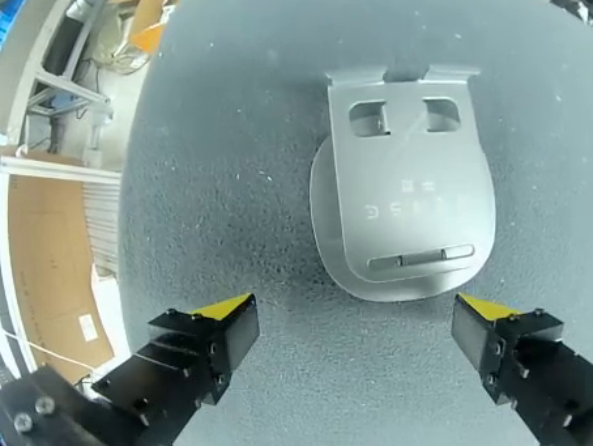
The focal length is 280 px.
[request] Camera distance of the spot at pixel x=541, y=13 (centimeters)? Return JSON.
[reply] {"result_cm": 8.4}
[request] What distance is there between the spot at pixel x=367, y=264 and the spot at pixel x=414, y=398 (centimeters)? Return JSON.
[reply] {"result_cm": 9.0}
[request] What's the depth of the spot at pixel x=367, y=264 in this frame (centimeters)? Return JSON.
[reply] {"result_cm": 9.9}
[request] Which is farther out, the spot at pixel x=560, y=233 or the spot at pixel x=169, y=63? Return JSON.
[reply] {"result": "spot at pixel x=169, y=63"}
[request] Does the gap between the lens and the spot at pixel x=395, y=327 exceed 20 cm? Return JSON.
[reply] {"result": false}
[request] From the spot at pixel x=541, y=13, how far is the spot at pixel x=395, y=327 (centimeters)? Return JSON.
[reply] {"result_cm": 22.3}
